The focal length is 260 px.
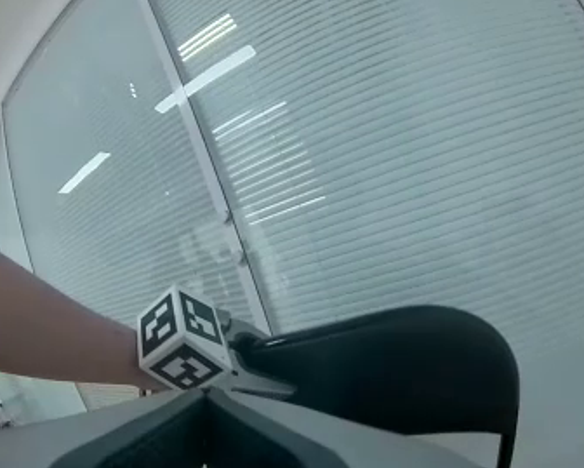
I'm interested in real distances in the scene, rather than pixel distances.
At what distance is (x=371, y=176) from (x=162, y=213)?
0.563 m

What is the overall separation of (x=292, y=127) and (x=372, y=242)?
32.4 cm

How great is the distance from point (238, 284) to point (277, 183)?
277 mm

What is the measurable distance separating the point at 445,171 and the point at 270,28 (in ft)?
1.789

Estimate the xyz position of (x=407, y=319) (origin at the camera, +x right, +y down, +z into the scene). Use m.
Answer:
(0.131, 0.090, 0.285)

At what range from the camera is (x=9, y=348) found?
134 millimetres

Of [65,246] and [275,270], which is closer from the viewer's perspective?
[275,270]

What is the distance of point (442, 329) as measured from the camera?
0.905ft

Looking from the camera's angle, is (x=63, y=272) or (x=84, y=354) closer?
(x=84, y=354)

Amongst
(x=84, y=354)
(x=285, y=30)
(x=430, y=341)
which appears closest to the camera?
(x=84, y=354)

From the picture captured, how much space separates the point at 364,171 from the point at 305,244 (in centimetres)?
21.5

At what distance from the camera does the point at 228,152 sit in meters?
0.654

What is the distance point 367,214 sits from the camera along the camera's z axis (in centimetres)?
61.5

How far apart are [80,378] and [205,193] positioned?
553 millimetres

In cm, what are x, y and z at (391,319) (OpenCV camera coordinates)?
(11.4, 9.2, 28.9)

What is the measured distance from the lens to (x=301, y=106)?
2.029 feet

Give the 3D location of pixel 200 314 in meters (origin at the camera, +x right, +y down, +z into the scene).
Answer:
(-0.090, 0.081, 0.246)

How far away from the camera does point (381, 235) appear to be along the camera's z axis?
0.614 meters

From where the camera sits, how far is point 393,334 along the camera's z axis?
0.917ft

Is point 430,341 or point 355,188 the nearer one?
point 430,341

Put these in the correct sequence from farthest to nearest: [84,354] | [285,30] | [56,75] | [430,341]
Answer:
1. [56,75]
2. [285,30]
3. [430,341]
4. [84,354]

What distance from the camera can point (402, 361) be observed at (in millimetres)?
278

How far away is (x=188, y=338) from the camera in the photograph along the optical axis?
0.659ft
